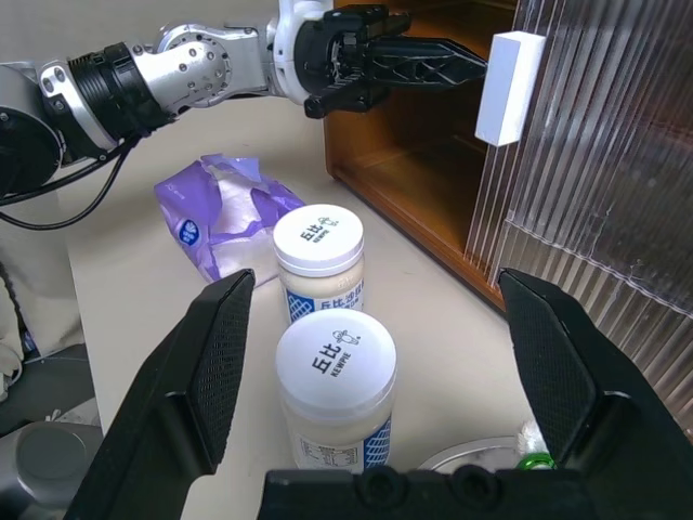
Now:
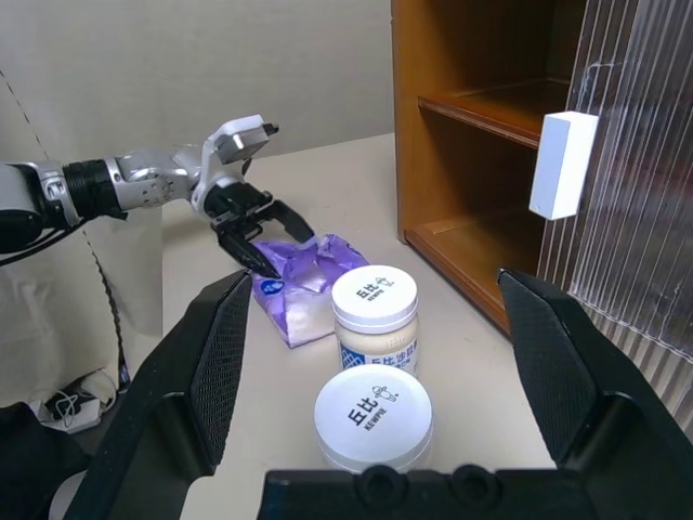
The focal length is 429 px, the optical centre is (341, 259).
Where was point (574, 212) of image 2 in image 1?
[517, 139]
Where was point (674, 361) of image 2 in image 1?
[603, 277]
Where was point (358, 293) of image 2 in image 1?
[302, 235]
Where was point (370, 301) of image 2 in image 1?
[316, 243]
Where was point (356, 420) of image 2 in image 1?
[321, 368]
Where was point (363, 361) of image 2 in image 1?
[312, 305]
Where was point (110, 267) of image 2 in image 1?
out of view
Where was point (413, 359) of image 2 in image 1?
[360, 297]
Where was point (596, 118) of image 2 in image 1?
[543, 39]
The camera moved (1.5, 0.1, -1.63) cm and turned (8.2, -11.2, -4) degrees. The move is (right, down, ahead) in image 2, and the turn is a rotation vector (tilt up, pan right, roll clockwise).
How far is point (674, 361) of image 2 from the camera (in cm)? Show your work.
In image 1: (603, 277)
Lens distortion: small
Without the rotation = (603, 277) rotated by (-8.2, 11.2, 4) degrees = (739, 373)
Shift in x = 739 - 674 = 65 px
Pixels from centre = 739 - 341 = 398 px
Depth = (focal length * move right - pixels from centre * move ahead) / shift = (429 * 1.5 - 398 * (-1.63)) / 65 = (643.5 - (-648.74)) / 65 = 1292.24 / 65 = 19.9 cm
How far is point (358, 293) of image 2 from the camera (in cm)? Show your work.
In image 1: (302, 235)
Lens distortion: small
Without the rotation = (302, 235) rotated by (-8.2, 11.2, 4) degrees = (386, 297)
Shift in x = 386 - 358 = 28 px
Pixels from centre = 386 - 341 = 45 px
Depth = (focal length * move right - pixels from centre * move ahead) / shift = (429 * 1.5 - 45 * (-1.63)) / 28 = (643.5 - (-73.35)) / 28 = 716.85 / 28 = 25.6 cm
